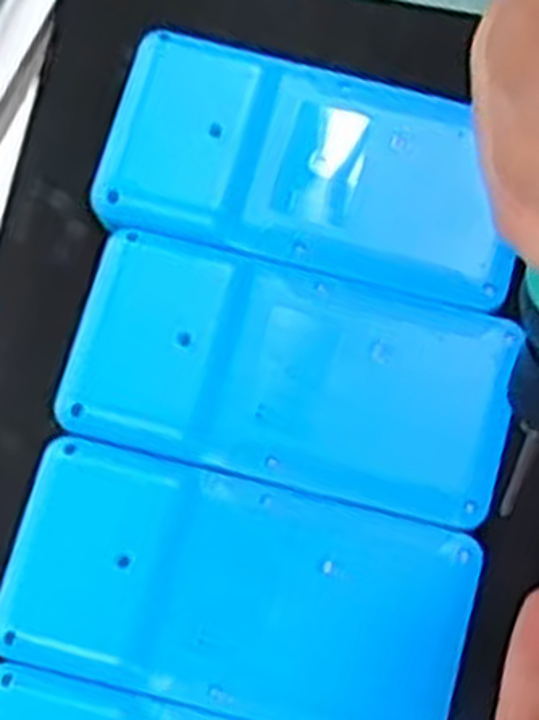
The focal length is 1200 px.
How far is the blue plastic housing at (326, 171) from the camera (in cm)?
39.4
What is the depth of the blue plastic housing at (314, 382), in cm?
37.8
